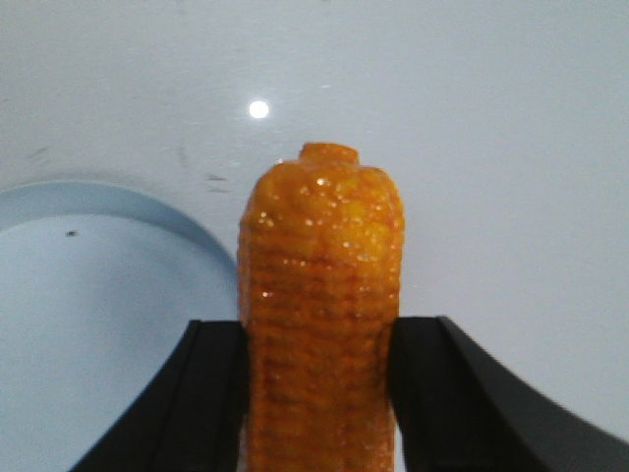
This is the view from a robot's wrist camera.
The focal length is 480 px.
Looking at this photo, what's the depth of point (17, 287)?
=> Depth: 0.231 meters.
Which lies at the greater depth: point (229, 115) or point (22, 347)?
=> It would be point (229, 115).
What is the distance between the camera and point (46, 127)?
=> I'd estimate 0.254 meters.
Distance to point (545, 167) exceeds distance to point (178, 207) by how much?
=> Depth difference is 0.041 meters.
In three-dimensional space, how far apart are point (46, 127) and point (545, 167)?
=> Roughly 0.273 meters.
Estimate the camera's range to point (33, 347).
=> Its depth is about 0.226 meters.
